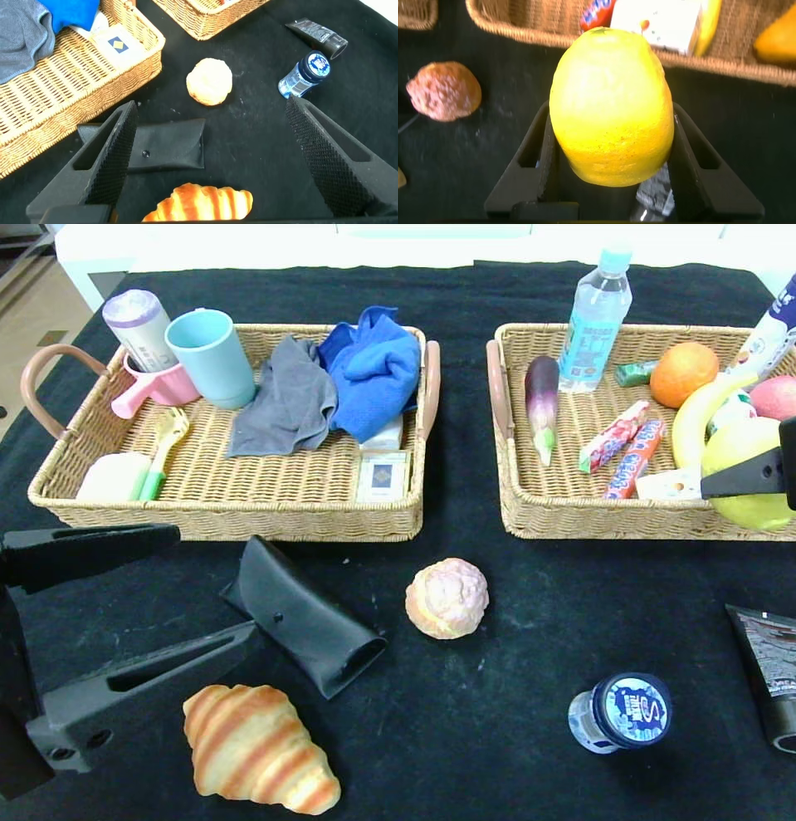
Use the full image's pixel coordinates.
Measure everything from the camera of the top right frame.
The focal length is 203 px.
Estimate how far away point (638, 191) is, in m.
0.255
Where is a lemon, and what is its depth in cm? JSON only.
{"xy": [611, 106], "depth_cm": 8.3}
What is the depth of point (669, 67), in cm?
25.0
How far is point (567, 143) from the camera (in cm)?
9.6
